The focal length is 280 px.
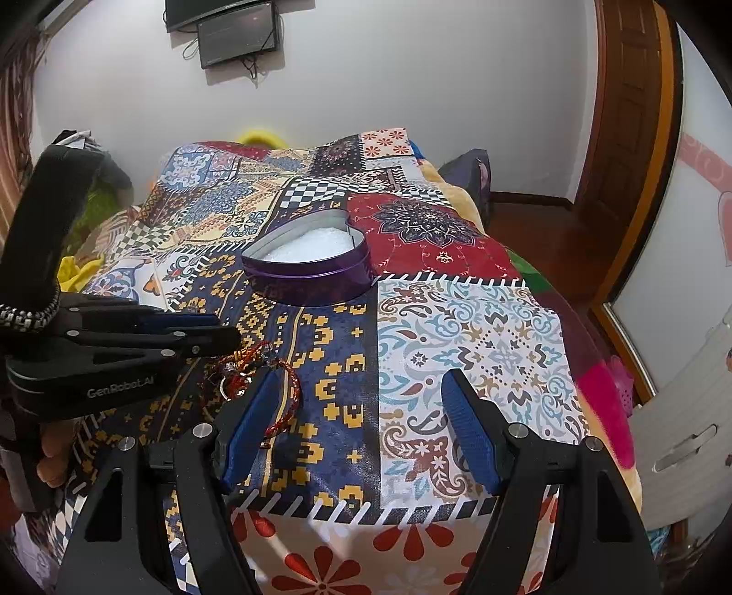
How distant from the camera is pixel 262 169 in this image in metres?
0.578

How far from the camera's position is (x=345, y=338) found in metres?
0.164

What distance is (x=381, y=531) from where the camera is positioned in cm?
8.8

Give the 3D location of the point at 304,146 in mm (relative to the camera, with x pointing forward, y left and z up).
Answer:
(1294, 275, 815)

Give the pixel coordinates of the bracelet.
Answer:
[284,394]

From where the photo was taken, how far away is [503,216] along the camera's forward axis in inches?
59.06

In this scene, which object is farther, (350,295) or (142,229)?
(142,229)

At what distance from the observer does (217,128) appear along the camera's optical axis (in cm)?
114.7

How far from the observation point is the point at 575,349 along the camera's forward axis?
0.148 m

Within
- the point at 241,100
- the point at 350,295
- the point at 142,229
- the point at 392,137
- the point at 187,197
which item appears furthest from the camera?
the point at 241,100

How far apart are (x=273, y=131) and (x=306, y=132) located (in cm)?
17.3

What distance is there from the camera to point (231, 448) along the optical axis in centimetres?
6.5

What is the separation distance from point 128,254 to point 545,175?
2.106 m

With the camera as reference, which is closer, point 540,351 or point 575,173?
point 540,351

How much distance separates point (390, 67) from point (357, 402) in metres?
1.488

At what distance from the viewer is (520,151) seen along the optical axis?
1.335m

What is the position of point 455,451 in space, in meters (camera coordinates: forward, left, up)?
(0.110, -0.045, -0.067)

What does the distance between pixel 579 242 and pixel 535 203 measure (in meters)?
0.468
